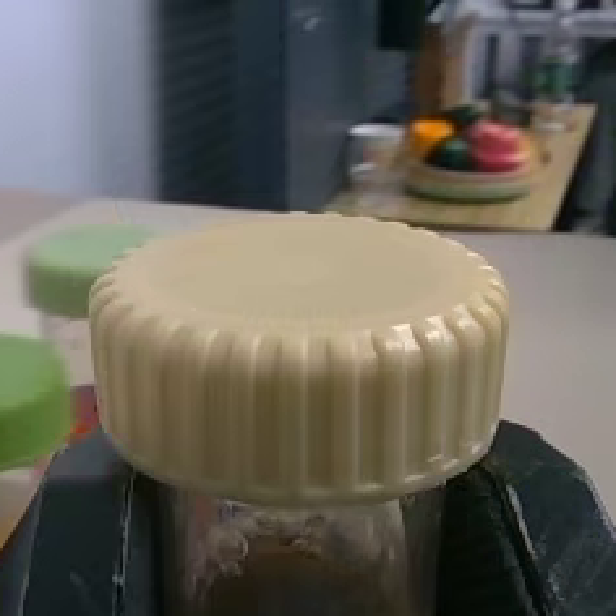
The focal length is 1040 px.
Q1. The cream cap @ (291, 361): how wide? Give it in mm.
A1. approx. 29 millimeters

